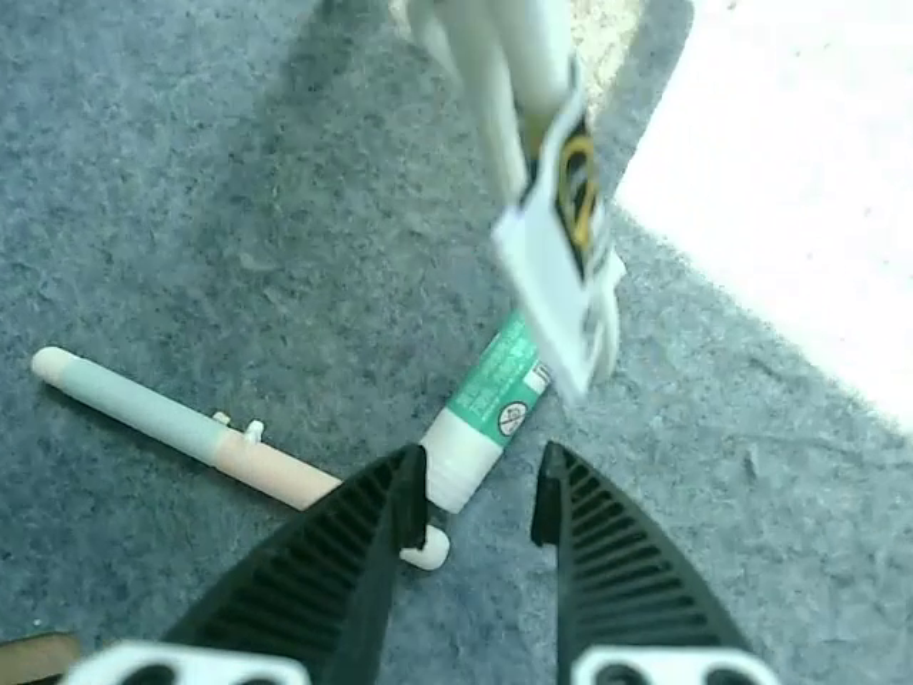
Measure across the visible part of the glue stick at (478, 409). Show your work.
Real size ≈ 1.9 cm
Endpoints: (455, 394), (513, 433)
Size in the image = sqrt((513 - 455)^2 + (433 - 394)^2) = 70 px
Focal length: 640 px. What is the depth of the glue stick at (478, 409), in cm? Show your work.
Depth = focal length * real size / size in the image = 640 * 1.9 / 70 = 17.4 cm
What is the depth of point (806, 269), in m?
0.18
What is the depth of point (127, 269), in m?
0.21
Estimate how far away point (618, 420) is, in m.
0.18
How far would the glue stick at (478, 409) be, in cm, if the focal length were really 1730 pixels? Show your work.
Depth = focal length * real size / size in the image = 1730 * 1.9 / 70 = 47.0 cm
